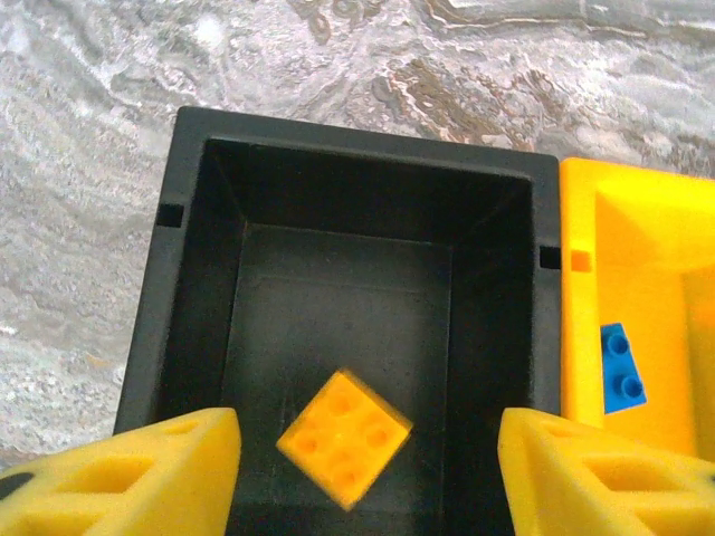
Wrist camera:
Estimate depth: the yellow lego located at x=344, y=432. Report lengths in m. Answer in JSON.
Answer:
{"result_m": 0.149}
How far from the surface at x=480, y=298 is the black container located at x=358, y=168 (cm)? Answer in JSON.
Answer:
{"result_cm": 7.1}
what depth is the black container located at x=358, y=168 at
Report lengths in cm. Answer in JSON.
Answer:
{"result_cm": 14.0}
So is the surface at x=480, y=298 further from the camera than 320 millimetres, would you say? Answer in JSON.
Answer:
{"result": false}
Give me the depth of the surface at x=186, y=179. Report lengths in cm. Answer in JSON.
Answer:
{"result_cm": 12.4}
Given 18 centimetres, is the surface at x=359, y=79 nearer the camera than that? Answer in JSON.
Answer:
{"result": false}
